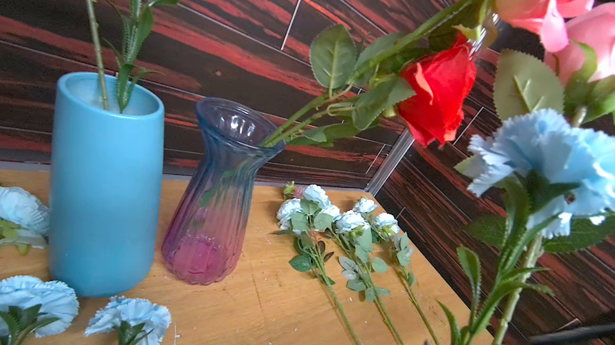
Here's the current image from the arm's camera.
Depth comparison of the purple vase located at (206, 231) and the blue vase located at (105, 144): the farther is the purple vase.
Lengthwise, the blue vase located at (105, 144) comes in at around 218 millimetres.
